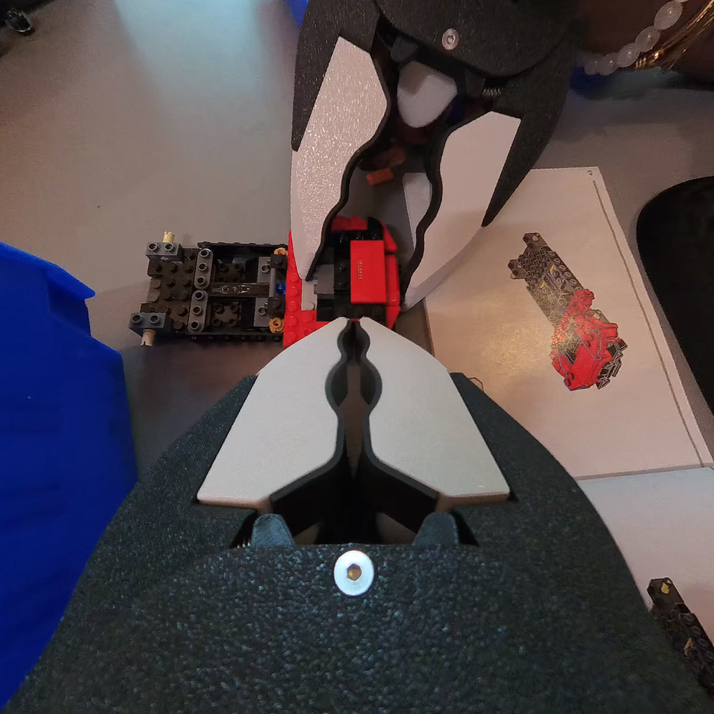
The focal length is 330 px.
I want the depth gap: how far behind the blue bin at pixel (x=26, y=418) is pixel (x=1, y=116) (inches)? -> ~4.5 inches.
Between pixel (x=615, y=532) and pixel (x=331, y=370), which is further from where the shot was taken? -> Pixel (x=615, y=532).
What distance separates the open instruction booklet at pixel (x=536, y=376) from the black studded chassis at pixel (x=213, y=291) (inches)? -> ~6.8 inches.
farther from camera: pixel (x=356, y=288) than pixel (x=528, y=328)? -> No.
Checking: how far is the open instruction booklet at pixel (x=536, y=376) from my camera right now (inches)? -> ~6.7 inches.
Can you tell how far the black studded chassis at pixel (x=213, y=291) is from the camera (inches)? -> ~6.7 inches.
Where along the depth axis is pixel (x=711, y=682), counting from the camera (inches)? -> ~5.2 inches.
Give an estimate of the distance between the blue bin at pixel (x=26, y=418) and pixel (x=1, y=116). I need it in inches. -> ~9.7 inches.
